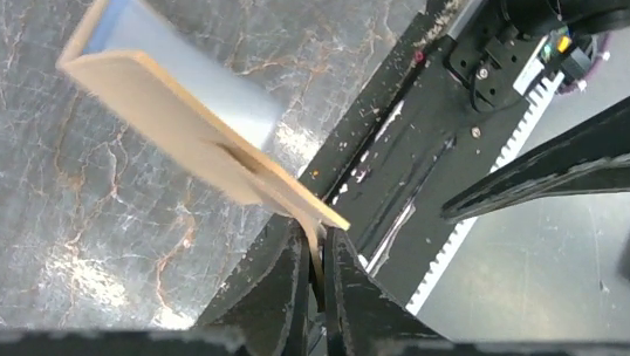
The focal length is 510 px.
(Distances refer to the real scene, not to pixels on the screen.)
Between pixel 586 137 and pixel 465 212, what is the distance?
3.7 cm

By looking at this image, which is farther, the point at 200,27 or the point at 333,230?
the point at 200,27

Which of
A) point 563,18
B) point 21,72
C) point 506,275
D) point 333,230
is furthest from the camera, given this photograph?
point 506,275

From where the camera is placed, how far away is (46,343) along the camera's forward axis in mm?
34

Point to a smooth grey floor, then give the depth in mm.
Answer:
(547, 278), 503 mm

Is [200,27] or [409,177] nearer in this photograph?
[200,27]

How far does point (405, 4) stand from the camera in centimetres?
44.9

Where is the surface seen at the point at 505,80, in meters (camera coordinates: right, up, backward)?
(0.180, 0.092, -0.473)

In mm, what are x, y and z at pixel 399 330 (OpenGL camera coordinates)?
(13, -23, -77)

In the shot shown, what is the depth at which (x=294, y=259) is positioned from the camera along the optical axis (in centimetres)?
11.2

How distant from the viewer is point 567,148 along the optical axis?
114mm

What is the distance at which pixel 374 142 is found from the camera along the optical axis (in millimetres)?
444

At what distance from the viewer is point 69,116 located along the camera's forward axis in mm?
371

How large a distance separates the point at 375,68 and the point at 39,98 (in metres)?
0.265

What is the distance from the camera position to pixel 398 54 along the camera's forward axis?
1.486 feet

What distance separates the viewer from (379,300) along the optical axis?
90 mm

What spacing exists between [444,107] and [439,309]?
0.613ft

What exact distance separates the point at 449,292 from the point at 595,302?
7.06 inches
